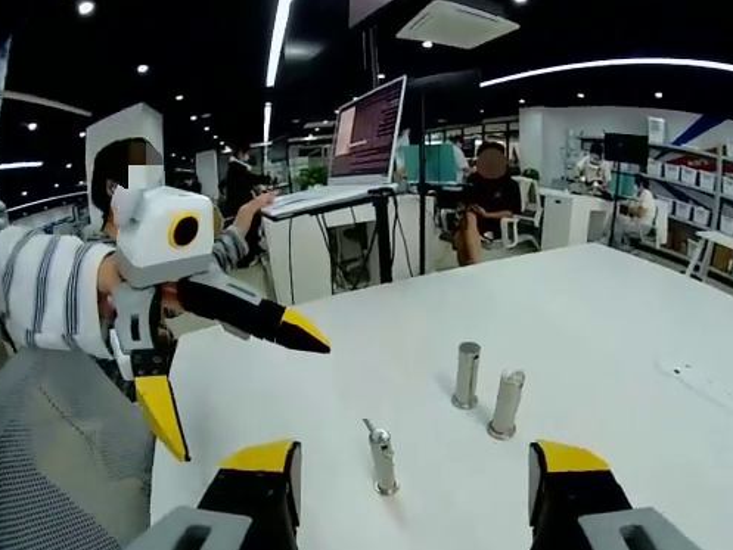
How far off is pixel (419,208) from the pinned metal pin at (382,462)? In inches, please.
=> It comes to 77.1 inches.
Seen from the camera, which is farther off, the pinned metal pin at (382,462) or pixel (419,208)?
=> My answer is pixel (419,208).
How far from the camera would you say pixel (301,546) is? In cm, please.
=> I'd estimate 14.9 centimetres.
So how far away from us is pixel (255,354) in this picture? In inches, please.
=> Looks like 15.5 inches.
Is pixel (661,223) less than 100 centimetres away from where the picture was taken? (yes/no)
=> no
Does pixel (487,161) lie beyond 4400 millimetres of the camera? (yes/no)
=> no
